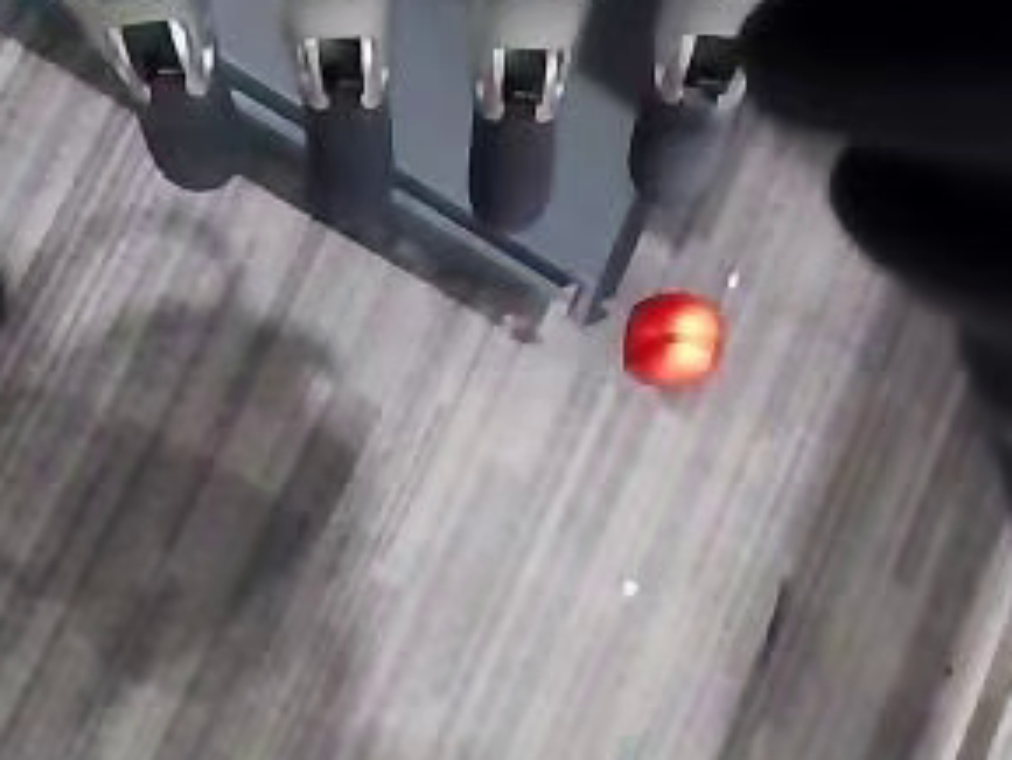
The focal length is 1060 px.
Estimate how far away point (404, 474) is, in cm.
67.0
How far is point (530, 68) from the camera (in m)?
0.152
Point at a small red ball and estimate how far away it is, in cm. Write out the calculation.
Location: (674, 330)
Opposite edges: (625, 339), (723, 339)
Size in pixels = 723 - 625 = 98 px
Actual size ≈ 6.2 cm
Depth = focal length × actual size / size in pixels = 1060 × 6.2 / 98 = 67.1 cm
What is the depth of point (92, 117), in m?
0.604
